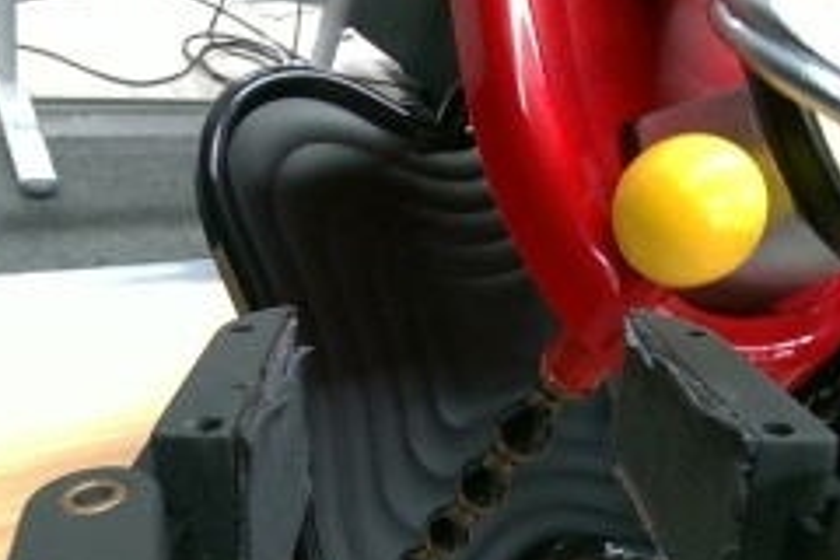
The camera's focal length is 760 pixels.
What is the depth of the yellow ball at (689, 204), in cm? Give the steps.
Physical span ≈ 3.1 cm
Edges: (689, 134), (689, 285)
Apparent span = 285 − 134 = 151 px
Distance from the camera = focal length × physical span / apparent span = 760 × 3.1 / 151 = 15.6 cm
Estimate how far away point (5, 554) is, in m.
0.398
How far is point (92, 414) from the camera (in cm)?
47.0
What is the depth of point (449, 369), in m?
0.397
